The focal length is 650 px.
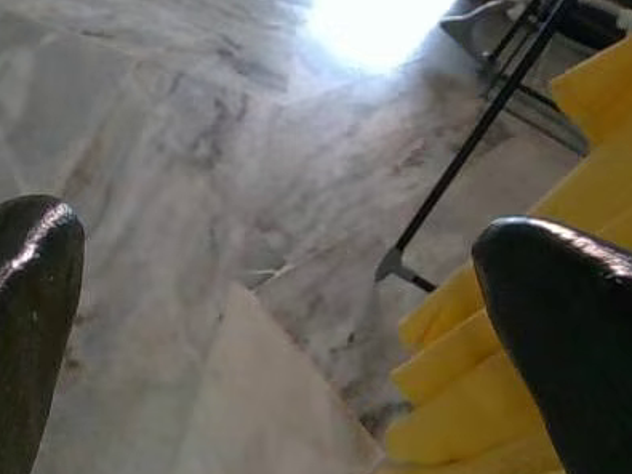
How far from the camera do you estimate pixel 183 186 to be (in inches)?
43.29

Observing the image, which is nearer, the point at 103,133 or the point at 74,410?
the point at 74,410

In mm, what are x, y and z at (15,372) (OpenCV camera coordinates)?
(-33, 15, 70)

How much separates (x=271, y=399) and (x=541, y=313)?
0.880 meters

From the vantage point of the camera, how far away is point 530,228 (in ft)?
0.307

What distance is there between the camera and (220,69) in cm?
132.1

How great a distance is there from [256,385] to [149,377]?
153mm

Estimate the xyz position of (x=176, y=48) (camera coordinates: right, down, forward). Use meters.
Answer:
(-0.286, -0.387, 1.309)

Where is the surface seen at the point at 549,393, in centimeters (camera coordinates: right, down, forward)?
(2.9, 2.0, 8.7)

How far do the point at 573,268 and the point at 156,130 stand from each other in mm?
1136

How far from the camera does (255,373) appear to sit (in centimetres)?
94.9

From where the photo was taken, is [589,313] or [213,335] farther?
[213,335]

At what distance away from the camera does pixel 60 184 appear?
3.294ft

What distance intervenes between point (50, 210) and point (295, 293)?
0.977m

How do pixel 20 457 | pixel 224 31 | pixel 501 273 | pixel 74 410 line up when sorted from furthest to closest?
pixel 224 31 > pixel 74 410 > pixel 501 273 > pixel 20 457

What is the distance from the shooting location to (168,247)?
3.335ft

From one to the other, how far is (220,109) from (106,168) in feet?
0.933

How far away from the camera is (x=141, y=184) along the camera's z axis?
106.7 cm

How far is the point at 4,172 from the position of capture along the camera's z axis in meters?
0.979

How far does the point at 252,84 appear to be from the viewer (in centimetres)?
133.1

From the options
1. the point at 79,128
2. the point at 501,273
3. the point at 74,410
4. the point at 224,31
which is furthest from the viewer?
the point at 224,31

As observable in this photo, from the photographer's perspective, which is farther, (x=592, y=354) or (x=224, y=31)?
(x=224, y=31)

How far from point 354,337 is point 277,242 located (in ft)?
0.656
